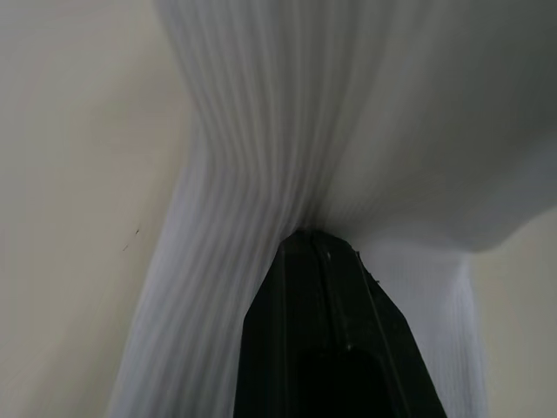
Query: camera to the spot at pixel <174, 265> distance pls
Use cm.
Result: The depth is 9 cm.
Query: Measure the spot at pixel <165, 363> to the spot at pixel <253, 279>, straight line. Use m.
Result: Straight line: 0.03 m.
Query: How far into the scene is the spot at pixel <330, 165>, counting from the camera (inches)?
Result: It's 3 in away.
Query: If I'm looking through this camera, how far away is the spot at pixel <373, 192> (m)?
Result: Depth: 0.08 m.
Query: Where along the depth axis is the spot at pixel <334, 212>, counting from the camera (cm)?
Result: Looks like 8 cm.
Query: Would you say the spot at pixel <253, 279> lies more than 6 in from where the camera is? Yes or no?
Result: no
